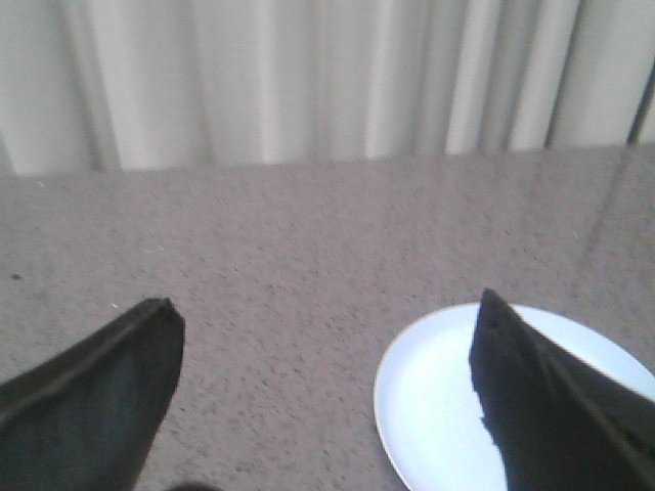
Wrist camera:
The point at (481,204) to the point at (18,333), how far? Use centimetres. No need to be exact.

45 centimetres

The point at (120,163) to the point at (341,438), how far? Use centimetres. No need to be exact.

48 centimetres

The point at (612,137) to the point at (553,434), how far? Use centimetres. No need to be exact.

69 centimetres

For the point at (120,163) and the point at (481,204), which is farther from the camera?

Looks like the point at (120,163).

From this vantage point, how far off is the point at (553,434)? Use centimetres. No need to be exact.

I'd say 8 centimetres.

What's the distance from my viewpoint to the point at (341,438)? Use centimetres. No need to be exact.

Around 32 centimetres.

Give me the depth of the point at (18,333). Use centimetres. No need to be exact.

I'd estimate 40 centimetres.

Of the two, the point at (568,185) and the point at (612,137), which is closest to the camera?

I'd say the point at (568,185).

